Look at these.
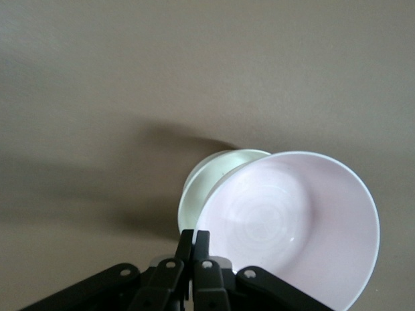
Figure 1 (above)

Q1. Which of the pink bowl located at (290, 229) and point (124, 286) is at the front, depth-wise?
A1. point (124, 286)

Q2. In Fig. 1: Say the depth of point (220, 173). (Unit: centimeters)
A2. Somewhere near 22.1 centimeters.

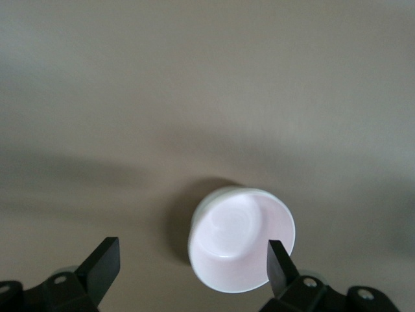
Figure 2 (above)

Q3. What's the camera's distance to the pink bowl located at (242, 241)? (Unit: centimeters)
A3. 29.0 centimeters or so.

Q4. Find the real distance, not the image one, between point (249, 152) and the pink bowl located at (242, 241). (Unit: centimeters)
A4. Just about 10.3 centimeters.

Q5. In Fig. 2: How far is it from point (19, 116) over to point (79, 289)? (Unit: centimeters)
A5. Just about 19.9 centimeters.

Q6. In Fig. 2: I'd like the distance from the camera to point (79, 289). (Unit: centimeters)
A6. I'd say 10.0 centimeters.

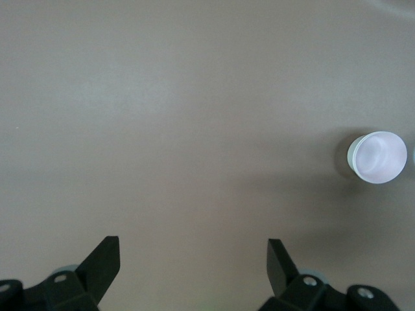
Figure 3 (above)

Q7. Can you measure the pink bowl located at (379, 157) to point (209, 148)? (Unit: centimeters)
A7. Estimated: 40.2 centimeters.

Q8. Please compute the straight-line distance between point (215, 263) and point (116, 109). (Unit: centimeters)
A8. My estimate is 45.5 centimeters.

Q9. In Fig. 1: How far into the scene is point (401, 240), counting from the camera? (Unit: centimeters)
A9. 33.8 centimeters.

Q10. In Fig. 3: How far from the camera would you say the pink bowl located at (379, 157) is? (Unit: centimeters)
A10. I'd estimate 58.8 centimeters.

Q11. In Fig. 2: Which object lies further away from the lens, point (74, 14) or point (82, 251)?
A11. My answer is point (82, 251).

